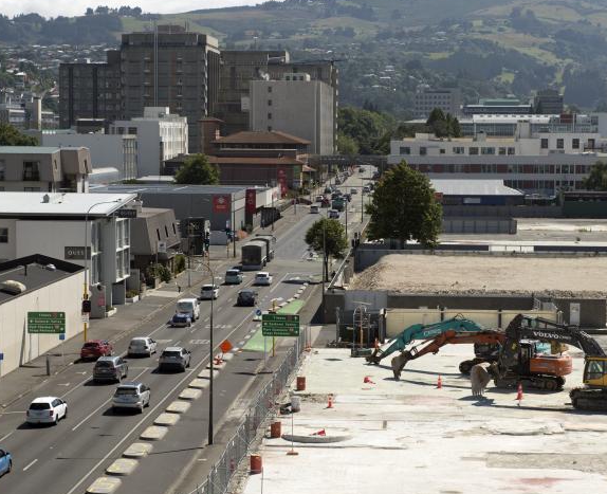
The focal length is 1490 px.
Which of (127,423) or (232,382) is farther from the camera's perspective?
(232,382)

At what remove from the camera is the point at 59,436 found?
5940cm

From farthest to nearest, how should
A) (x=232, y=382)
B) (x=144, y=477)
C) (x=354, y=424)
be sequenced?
1. (x=232, y=382)
2. (x=354, y=424)
3. (x=144, y=477)

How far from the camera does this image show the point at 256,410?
2373 inches

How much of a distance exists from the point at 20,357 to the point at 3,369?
334 cm

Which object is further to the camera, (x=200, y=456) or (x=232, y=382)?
(x=232, y=382)

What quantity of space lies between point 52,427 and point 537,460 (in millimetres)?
19911

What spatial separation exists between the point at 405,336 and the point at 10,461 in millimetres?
29803

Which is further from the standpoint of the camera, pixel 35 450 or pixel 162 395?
pixel 162 395

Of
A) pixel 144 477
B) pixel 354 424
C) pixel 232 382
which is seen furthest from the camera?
pixel 232 382

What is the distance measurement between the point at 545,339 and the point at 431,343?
24.7ft

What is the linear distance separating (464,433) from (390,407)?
21.2 feet

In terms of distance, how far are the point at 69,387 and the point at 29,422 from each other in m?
9.79

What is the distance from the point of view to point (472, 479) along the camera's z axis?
51.7 meters

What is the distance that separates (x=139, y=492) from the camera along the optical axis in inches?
1963

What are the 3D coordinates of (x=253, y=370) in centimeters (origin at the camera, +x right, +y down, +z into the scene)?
(-260, 640, 7742)

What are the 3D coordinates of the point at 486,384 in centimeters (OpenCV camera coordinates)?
(857, 642, 6984)

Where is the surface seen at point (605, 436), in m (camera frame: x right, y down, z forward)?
(12.03, 7.54, 59.59)

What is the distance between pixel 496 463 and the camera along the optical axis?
178 ft

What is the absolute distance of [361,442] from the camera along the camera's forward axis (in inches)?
2280

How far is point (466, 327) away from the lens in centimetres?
7589

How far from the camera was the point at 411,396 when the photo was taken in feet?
228

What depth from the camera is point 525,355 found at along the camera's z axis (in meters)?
71.3
